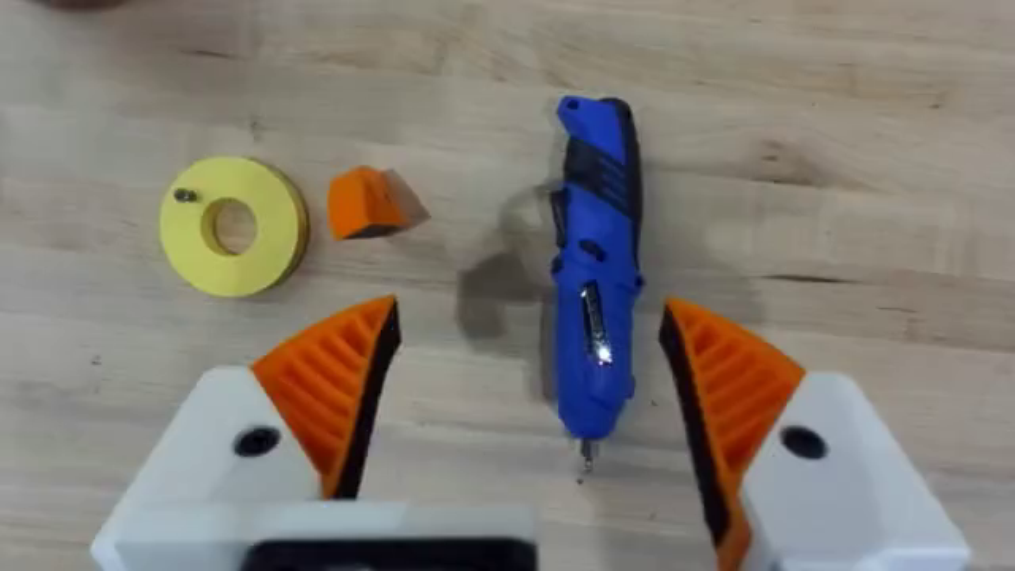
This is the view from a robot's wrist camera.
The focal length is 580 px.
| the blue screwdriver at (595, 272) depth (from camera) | 339 millimeters. |
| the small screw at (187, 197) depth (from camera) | 364 millimeters. |
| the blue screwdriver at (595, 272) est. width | 53 millimeters. |
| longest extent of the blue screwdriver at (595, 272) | 202 millimeters. |
